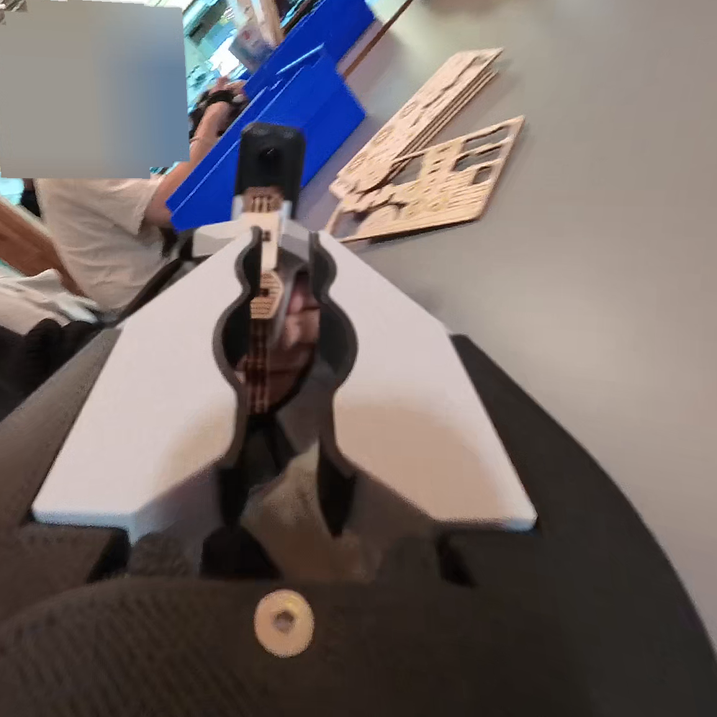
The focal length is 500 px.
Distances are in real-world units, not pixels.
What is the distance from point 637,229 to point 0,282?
4.718ft

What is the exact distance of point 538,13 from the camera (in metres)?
0.432

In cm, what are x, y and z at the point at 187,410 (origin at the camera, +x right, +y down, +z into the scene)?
(-2.7, 0.8, 7.7)

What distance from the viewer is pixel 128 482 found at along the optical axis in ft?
0.220

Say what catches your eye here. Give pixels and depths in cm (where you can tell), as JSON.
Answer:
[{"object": "counter", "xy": [660, 198], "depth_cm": 23.1}, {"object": "narrow wooden strip", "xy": [262, 295]}]

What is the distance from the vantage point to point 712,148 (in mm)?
227

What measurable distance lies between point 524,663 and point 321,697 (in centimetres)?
2.0

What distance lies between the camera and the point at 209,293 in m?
0.100

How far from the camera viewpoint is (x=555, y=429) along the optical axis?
0.273ft

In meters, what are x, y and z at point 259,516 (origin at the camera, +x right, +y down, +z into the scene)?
(-0.058, 0.086, 0.294)

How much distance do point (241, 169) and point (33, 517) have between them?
296 mm

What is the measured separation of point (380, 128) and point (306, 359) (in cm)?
36.1

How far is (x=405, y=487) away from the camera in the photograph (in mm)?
72

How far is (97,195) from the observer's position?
1.022 meters

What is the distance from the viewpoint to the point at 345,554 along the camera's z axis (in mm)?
239

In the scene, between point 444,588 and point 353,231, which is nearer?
point 444,588
